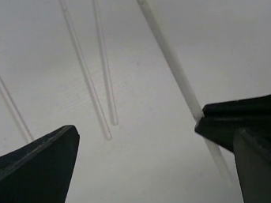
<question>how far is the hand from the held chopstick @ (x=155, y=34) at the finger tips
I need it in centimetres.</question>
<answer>34.6 cm.</answer>
